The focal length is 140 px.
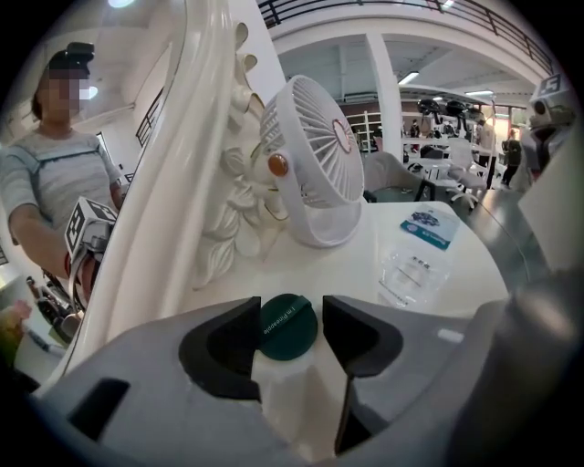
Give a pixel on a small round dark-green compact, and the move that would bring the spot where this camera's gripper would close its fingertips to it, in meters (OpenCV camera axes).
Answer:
(287, 328), offset (-0.011, 0.024, -0.016)

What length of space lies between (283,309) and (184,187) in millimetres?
114

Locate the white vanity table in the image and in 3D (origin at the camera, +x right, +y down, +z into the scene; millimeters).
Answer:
[338, 270], at (49, 43, 138)

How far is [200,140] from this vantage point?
74 mm

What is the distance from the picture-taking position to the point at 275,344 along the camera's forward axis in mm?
88

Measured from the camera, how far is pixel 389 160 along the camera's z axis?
32.63 inches

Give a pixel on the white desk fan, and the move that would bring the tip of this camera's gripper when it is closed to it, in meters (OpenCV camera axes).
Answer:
[315, 164], offset (0.008, -0.099, -0.020)

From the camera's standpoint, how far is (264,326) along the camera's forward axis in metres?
0.10

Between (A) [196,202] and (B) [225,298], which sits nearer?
(A) [196,202]

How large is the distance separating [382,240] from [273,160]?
27.4 cm

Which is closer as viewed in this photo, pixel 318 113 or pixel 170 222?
pixel 170 222

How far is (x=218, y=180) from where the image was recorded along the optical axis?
0.335 feet

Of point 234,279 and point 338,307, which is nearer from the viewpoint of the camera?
point 338,307

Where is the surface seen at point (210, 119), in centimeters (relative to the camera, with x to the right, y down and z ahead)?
(-6.0, -8.2, 7.8)

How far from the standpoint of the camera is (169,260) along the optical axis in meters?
0.06

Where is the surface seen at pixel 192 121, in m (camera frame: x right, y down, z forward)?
(-0.067, -0.073, 0.066)

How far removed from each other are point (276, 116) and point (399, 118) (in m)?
2.46

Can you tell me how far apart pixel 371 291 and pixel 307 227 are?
0.09 m

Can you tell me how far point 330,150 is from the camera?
10.4cm

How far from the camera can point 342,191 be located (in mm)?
116
